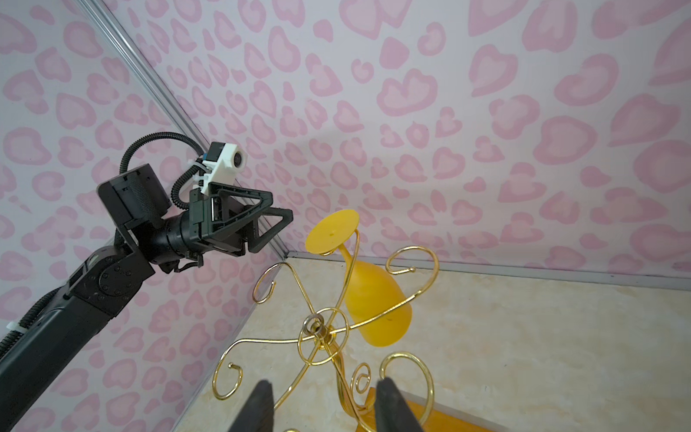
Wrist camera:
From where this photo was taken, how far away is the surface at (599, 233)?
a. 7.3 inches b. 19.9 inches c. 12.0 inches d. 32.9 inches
b
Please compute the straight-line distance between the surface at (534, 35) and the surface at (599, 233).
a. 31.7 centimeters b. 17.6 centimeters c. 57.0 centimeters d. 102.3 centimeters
a
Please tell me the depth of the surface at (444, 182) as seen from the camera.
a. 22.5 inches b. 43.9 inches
a
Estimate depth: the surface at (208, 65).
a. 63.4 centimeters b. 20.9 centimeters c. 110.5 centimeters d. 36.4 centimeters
a
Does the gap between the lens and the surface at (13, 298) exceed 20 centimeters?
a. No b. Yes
b
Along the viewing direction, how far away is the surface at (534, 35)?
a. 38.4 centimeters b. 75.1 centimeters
a
